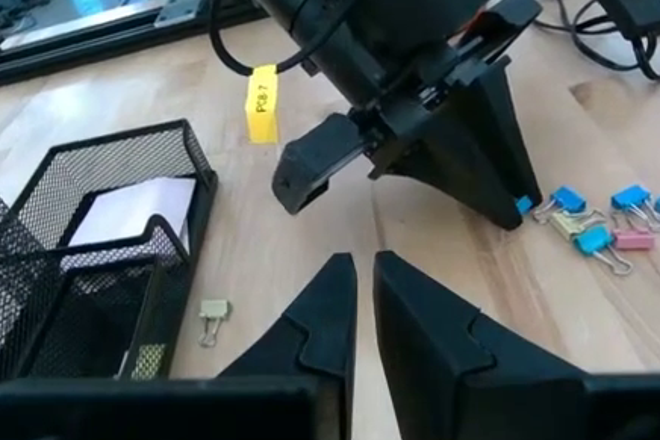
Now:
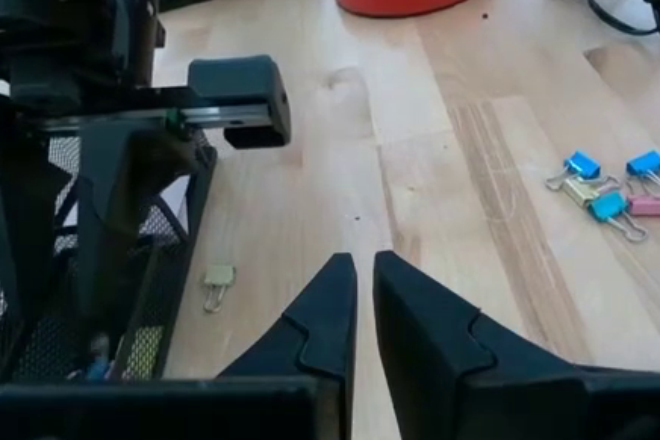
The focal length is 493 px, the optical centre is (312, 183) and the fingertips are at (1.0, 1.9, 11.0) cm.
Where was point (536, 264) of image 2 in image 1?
[525, 299]
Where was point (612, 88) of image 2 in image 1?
[596, 123]
